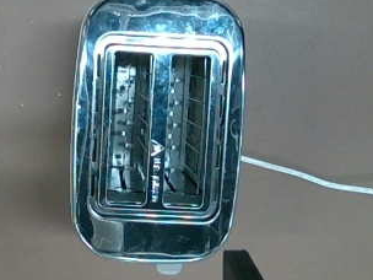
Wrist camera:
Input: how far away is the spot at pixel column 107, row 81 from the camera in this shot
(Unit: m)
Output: 0.419 m
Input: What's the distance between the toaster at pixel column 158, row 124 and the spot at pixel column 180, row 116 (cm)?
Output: 5.9 cm
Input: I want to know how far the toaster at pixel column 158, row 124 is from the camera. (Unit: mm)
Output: 435 mm
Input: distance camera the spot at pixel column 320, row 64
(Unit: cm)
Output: 64.1 cm
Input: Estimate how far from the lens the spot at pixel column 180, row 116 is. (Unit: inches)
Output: 19.3 in
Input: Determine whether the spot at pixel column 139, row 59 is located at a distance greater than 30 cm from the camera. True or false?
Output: true
